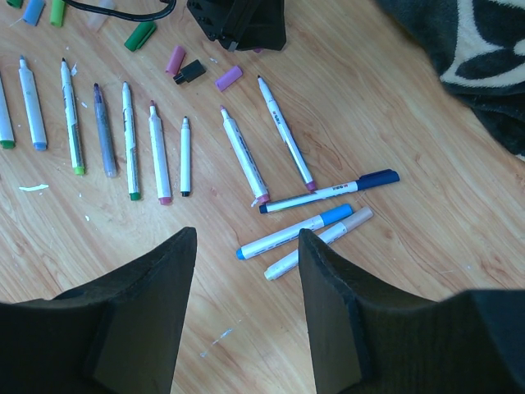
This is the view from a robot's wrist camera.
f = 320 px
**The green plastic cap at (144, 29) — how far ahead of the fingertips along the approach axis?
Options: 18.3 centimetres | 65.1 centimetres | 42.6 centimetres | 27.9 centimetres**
27.9 centimetres

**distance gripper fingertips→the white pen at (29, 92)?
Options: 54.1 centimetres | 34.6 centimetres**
34.6 centimetres

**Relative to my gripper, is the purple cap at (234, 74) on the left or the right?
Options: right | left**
left

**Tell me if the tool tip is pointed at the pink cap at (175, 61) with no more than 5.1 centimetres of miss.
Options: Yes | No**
No

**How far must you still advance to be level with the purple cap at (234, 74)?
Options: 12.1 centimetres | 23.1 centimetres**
23.1 centimetres

